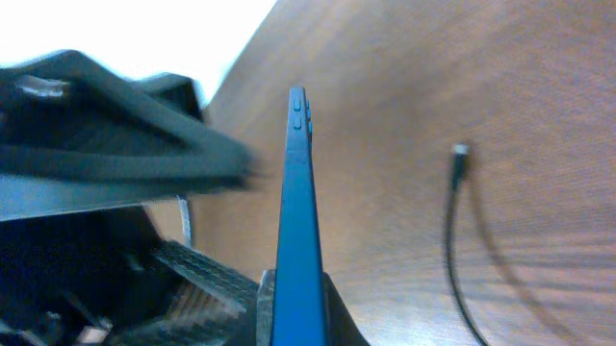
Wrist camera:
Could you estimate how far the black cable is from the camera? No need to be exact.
21cm
